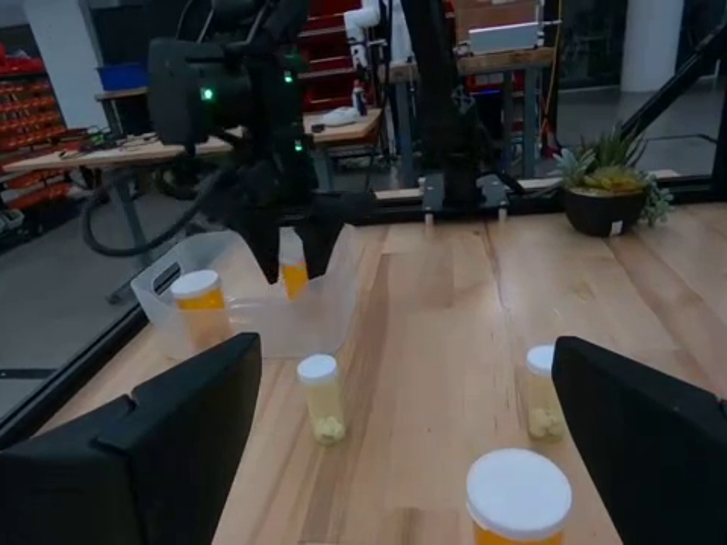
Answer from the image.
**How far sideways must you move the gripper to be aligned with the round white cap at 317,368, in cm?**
Roughly 4.8 centimetres to the left.

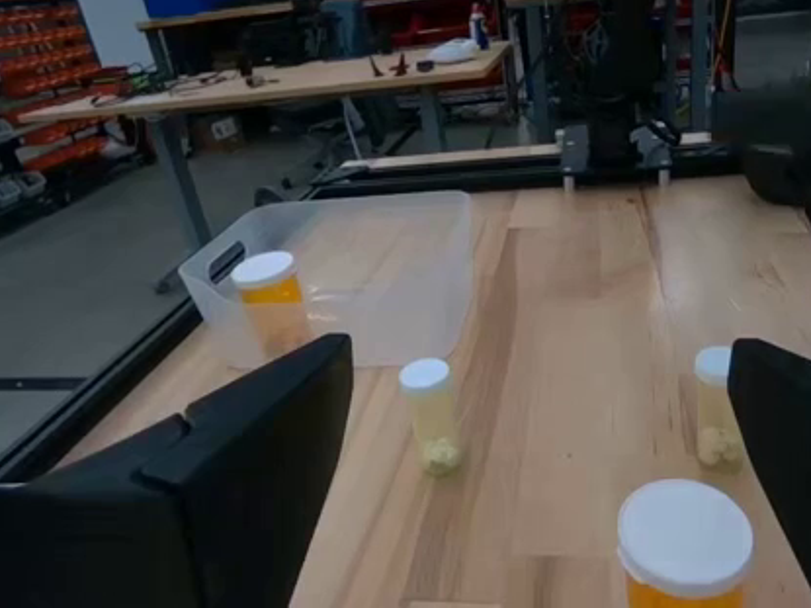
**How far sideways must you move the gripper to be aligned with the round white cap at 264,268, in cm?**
Roughly 17.7 centimetres to the left.

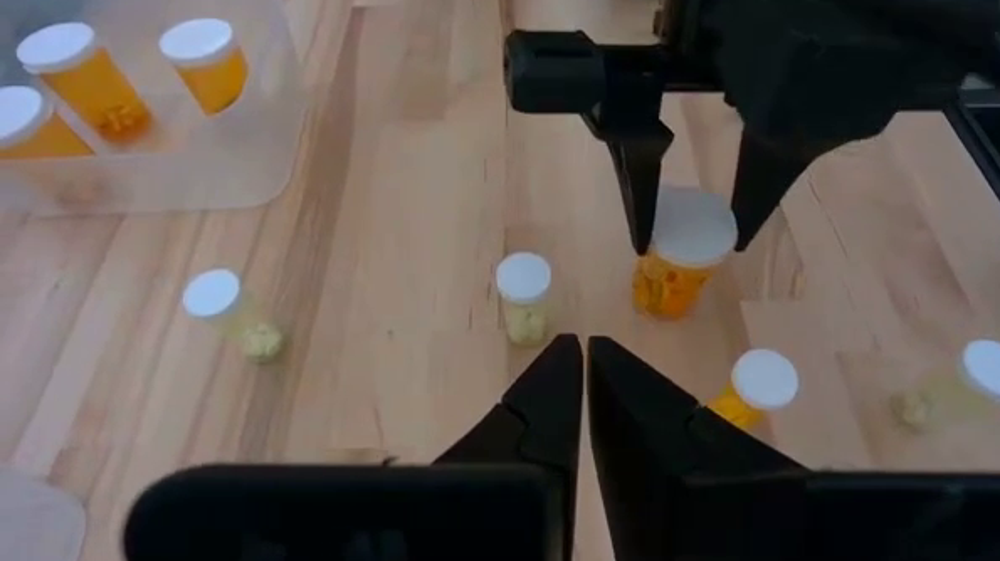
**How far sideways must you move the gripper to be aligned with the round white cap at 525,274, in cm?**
Roughly 1.9 centimetres to the left.

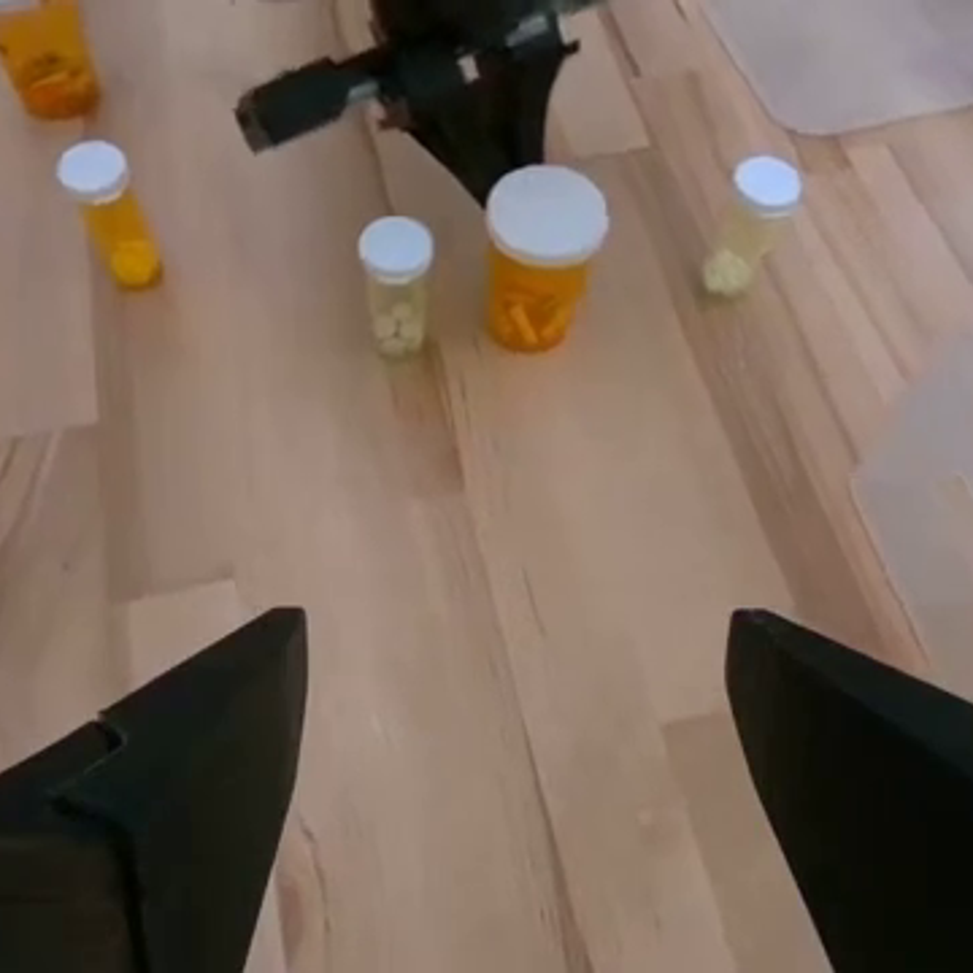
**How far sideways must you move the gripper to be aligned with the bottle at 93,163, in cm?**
Roughly 14.6 centimetres to the left.

